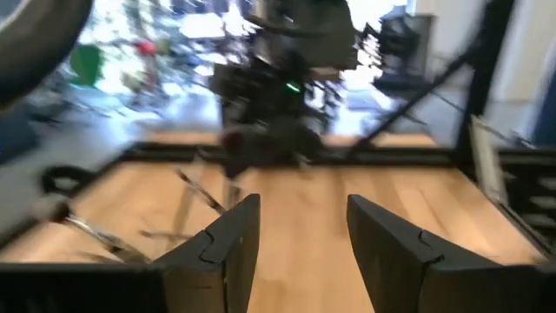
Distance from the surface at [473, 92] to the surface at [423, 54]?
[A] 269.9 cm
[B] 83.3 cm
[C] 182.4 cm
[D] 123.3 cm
A
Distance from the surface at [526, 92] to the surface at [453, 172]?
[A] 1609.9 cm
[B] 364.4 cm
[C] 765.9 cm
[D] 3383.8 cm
B
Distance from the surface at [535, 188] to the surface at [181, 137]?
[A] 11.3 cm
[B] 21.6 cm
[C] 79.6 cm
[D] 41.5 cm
C
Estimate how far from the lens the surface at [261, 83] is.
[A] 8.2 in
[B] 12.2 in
B
